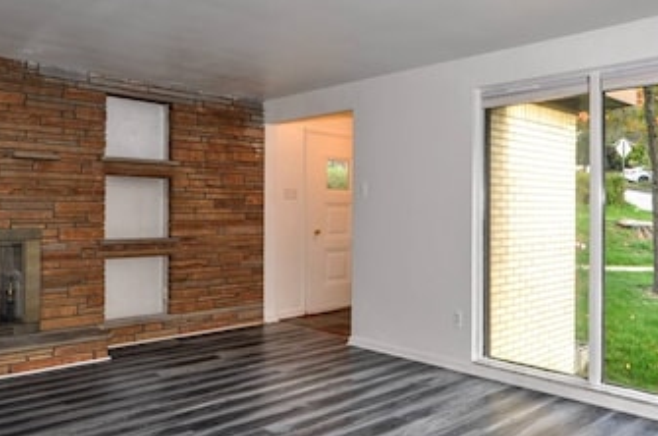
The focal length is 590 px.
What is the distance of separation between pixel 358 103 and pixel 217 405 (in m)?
2.97

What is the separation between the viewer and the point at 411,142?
5.09m

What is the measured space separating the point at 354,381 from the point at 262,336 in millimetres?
1868

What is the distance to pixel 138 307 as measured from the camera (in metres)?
6.23

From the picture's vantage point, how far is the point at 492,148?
461 cm

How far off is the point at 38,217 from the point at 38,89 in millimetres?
1062

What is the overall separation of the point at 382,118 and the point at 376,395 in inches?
98.3

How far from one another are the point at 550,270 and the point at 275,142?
3.63m

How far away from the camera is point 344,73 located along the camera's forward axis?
17.4 ft

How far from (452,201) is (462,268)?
548 millimetres

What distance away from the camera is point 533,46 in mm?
4161

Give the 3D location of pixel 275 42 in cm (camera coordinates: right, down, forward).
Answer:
(-36, -127, 437)

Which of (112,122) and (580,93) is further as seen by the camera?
(112,122)

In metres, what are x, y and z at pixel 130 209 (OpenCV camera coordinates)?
(-1.88, -0.09, 6.16)

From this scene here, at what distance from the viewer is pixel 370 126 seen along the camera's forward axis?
548 cm

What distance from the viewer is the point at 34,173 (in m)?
5.36

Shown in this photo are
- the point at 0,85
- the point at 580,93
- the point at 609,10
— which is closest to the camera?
the point at 609,10

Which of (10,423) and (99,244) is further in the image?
(99,244)

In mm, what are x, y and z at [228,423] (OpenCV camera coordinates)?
(-571, 1223, 3683)

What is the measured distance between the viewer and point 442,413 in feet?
12.1

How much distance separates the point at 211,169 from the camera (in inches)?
251

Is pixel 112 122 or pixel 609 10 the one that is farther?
pixel 112 122

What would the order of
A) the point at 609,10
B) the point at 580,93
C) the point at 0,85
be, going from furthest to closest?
the point at 0,85, the point at 580,93, the point at 609,10
